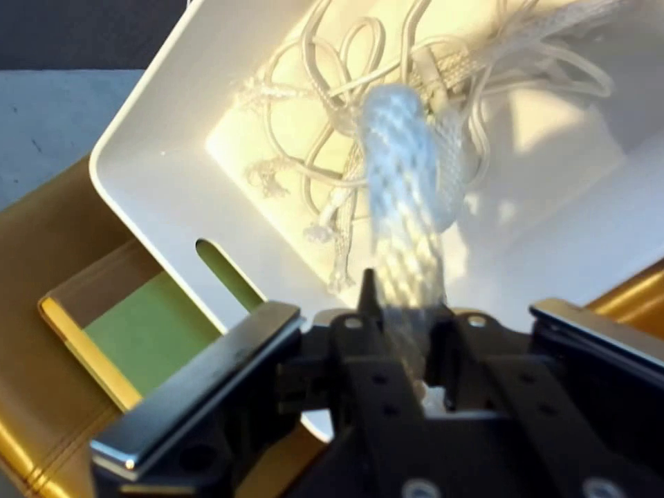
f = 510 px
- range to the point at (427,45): 42.7 centimeters
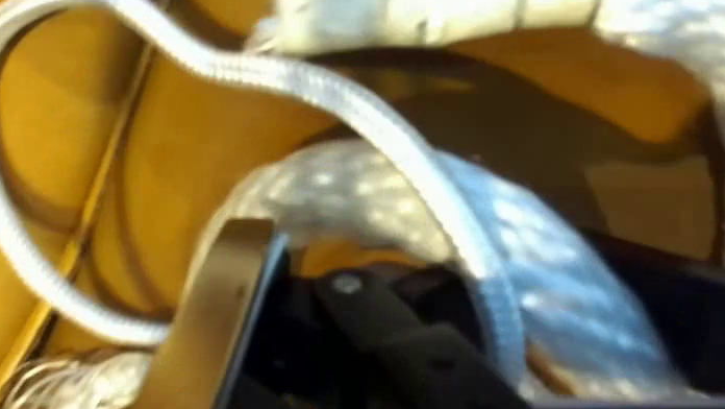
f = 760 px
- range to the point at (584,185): 18.1 centimeters
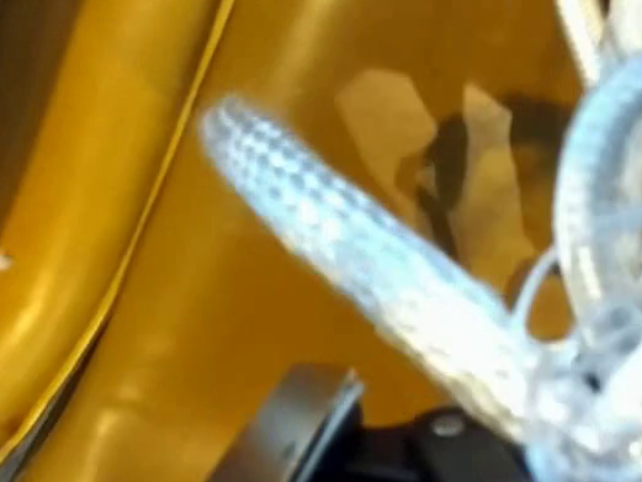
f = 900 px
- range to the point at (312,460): 11.5 centimeters
